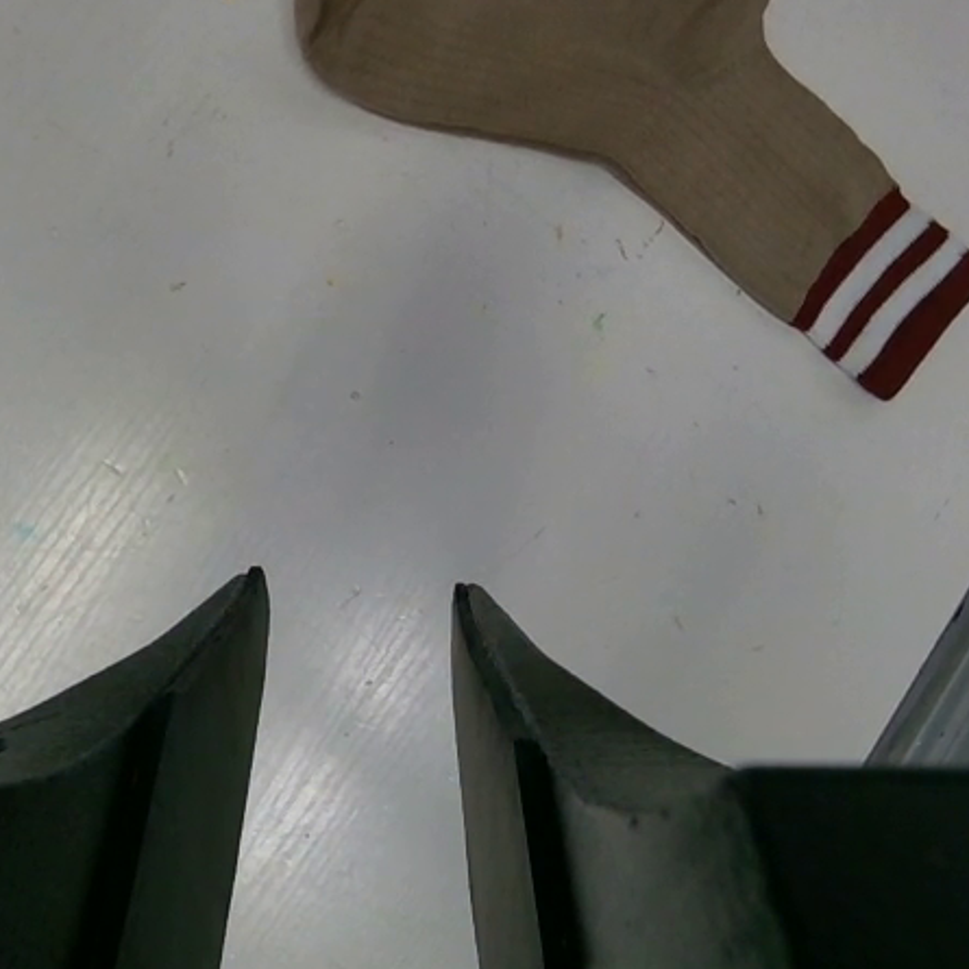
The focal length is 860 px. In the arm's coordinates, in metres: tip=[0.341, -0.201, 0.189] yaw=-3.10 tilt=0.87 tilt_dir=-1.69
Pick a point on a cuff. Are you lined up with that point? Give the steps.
Cuff: at (898, 284)
Spot straight below the gripper: (296, 532)
Error right in the picture: about 0.250 m
Error up in the picture: about 0.105 m
Picture right, in the arm's axes = (cos(yaw), sin(yaw)) = (cos(-3.10), sin(-3.10)) = (-0.999, -0.042)
Picture up, in the arm's axes = (-sin(yaw), cos(yaw)) = (0.042, -0.999)
Move = error right * picture right + error up * picture up = 0.250 * (-0.999, -0.042) + 0.105 * (0.042, -0.999) = (-0.245, -0.115) m
Target = tip + move = (0.341, -0.201) + (-0.245, -0.115) = (0.096, -0.316) m
Distance to move = sqrt((-0.245)^2 + (-0.115)^2) = 0.271 m
Lined up (within 0.02 m)? 0.271 >= 0.02, so no
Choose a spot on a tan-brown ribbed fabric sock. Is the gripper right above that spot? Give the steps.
Tan-brown ribbed fabric sock: at (645, 72)
Spot straight below the gripper: (296, 532)
Error right in the picture: about 0.134 m
Error up in the picture: about 0.181 m
Picture right, in the arm's axes = (cos(yaw), sin(yaw)) = (cos(-3.10), sin(-3.10)) = (-0.999, -0.042)
Picture up, in the arm's axes = (-sin(yaw), cos(yaw)) = (0.042, -0.999)
Move = error right * picture right + error up * picture up = 0.134 * (-0.999, -0.042) + 0.181 * (0.042, -0.999) = (-0.126, -0.186) m
Target = tip + move = (0.341, -0.201) + (-0.126, -0.186) = (0.215, -0.387) m
Distance to move = sqrt((-0.126)^2 + (-0.186)^2) = 0.225 m
Lined up (within 0.02 m)? 0.225 >= 0.02, so no
